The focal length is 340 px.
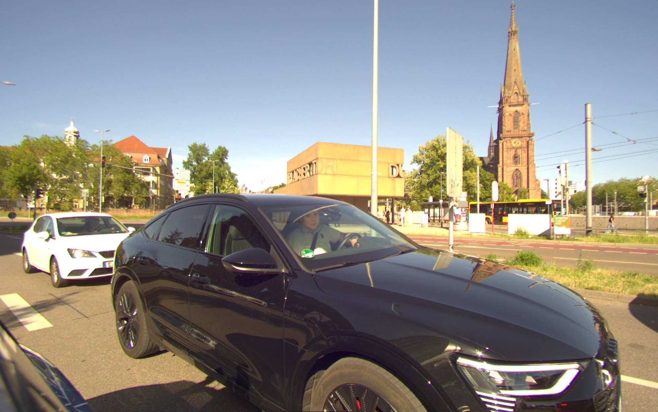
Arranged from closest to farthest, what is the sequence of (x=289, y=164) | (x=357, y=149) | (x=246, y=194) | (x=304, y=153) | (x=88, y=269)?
(x=246, y=194) < (x=88, y=269) < (x=357, y=149) < (x=304, y=153) < (x=289, y=164)

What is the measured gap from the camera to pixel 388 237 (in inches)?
118

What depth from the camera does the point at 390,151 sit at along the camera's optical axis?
33.7m

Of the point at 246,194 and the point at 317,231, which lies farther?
the point at 317,231

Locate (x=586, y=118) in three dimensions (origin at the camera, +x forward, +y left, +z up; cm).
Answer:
(1835, -1412, 450)

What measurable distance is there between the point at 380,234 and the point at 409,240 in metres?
0.26

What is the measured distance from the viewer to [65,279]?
21.0 ft

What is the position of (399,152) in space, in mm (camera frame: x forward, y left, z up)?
(34204, -7553, 5057)

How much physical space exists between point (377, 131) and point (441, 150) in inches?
2895

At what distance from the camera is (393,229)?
3205 mm

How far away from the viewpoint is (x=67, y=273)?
6.37 m

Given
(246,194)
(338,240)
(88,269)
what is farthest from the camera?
(88,269)

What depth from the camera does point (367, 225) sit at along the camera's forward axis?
330 cm

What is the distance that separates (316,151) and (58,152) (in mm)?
77723

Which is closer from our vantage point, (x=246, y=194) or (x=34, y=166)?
(x=246, y=194)

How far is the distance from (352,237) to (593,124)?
21125mm

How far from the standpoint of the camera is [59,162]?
7931 cm

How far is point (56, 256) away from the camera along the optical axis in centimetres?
654

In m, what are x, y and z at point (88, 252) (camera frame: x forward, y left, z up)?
(6.54, 4.50, -0.88)

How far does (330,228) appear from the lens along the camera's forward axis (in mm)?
3592

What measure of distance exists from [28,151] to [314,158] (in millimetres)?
81757

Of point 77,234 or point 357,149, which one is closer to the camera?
point 77,234

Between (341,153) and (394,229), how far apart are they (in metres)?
29.2
